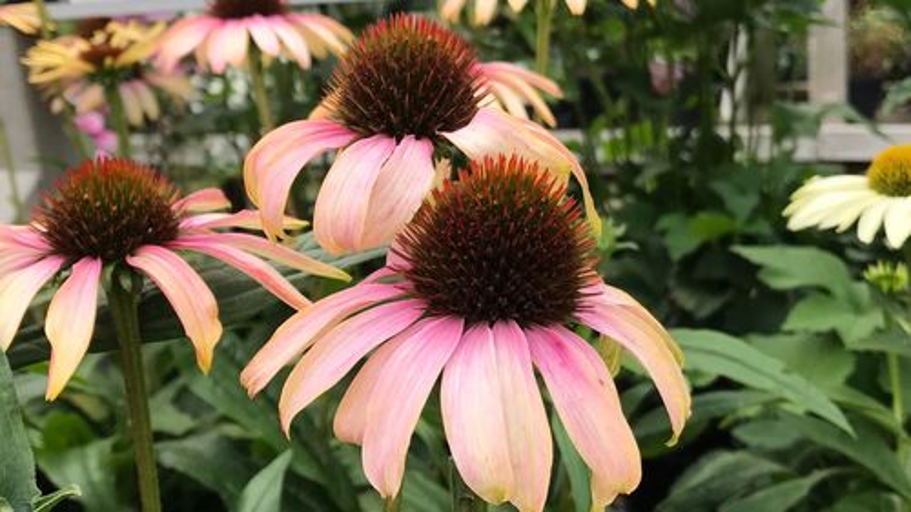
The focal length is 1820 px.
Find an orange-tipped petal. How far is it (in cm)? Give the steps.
Location: (405, 399)
Opposite edges: (370, 483), (440, 317)
Apparent size = sqrt((440 - 370)^2 + (483 - 317)^2) = 180 px
True size: about 3.2 cm
Depth = focal length * true size / apparent size = 1820 * 3.2 / 180 = 32.4 cm
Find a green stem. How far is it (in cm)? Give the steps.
Location: (261, 92)
Opposite edges: (252, 50), (266, 132)
Apparent size = sqrt((266 - 252)^2 + (132 - 50)^2) = 83 px
True size: about 2.7 cm
Depth = focal length * true size / apparent size = 1820 * 2.7 / 83 = 59.2 cm
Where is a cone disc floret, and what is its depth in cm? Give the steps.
Location: (500, 246)
Opposite edges: (398, 239), (593, 254)
Apparent size = sqrt((593 - 398)^2 + (254 - 239)^2) = 196 px
True size: about 3.8 cm
Depth = focal length * true size / apparent size = 1820 * 3.8 / 196 = 35.3 cm
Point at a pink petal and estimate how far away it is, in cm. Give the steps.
Location: (523, 418)
Opposite edges: (509, 321), (538, 511)
Apparent size = sqrt((538 - 509)^2 + (511 - 321)^2) = 192 px
True size: about 3.3 cm
Depth = focal length * true size / apparent size = 1820 * 3.3 / 192 = 31.3 cm
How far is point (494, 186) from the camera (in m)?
0.353
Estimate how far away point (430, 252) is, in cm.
35.2
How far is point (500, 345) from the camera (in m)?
0.334
